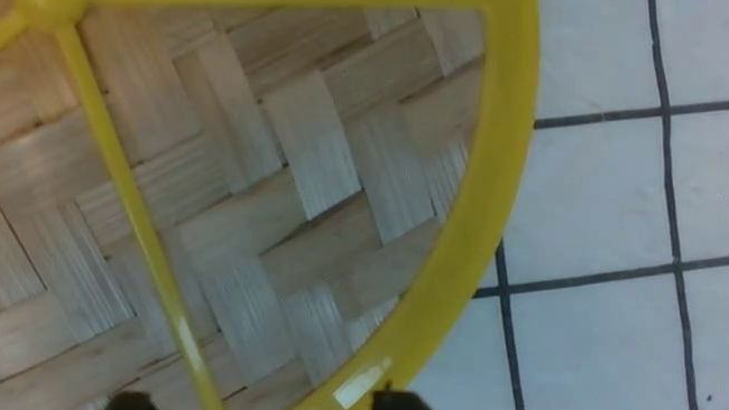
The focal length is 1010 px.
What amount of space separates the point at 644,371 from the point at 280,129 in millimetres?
114

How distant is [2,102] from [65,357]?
0.168 ft

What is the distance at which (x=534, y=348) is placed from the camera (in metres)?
0.248

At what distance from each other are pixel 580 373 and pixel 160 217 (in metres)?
0.114

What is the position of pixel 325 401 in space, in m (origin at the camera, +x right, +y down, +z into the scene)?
(-0.008, 0.042, 0.214)

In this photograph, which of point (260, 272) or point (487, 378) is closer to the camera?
point (260, 272)

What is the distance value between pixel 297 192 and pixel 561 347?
0.083 meters

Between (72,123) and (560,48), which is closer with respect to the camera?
(72,123)

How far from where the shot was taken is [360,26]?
0.215 meters

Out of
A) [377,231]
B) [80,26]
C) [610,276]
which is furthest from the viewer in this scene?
[610,276]

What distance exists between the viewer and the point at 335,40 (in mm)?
211

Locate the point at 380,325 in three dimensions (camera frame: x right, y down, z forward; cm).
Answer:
(0.3, 2.6, 22.0)

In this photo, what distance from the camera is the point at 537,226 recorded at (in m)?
0.250

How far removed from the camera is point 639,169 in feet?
0.850

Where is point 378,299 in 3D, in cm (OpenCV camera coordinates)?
(0.3, 2.0, 22.0)

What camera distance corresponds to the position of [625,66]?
0.849ft

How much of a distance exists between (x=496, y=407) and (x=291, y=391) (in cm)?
5.8

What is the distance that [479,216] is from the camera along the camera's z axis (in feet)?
0.752

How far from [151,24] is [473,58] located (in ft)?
0.247

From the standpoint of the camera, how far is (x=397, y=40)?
21.9 cm

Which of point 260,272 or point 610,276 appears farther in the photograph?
point 610,276

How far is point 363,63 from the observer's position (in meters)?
0.215

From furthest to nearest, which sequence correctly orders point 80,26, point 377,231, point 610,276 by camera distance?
point 610,276, point 377,231, point 80,26
